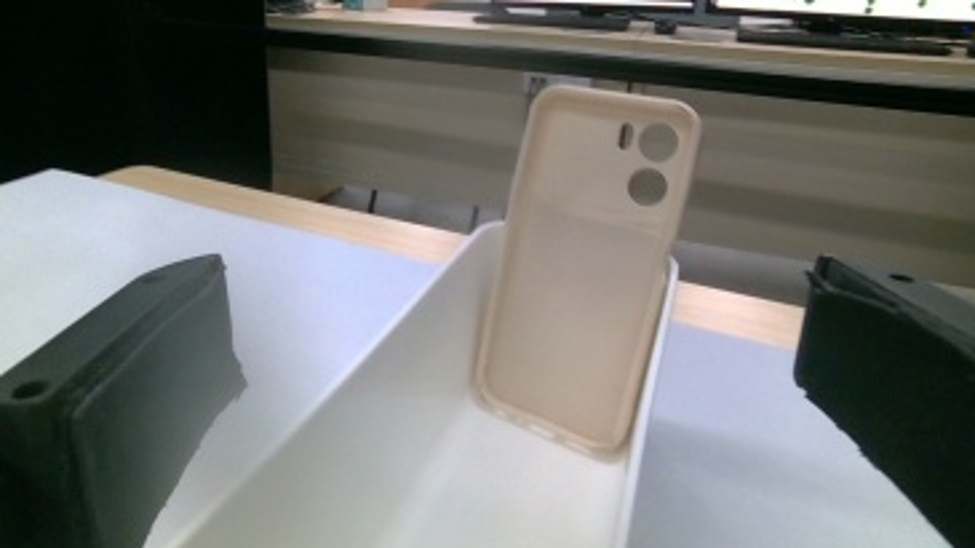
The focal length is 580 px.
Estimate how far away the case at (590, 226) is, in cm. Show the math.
Actual size ≈ 17.1 cm
Endpoints: (542, 432), (622, 94)
Size in the image = √((622 - 542)² + (432 - 94)²) = 347 px
Distance = focal length · actual size / size in the image = 580 · 17.1 / 347 = 28.6 cm
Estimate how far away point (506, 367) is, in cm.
30.4
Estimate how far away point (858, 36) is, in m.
1.387
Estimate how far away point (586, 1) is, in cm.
167.8
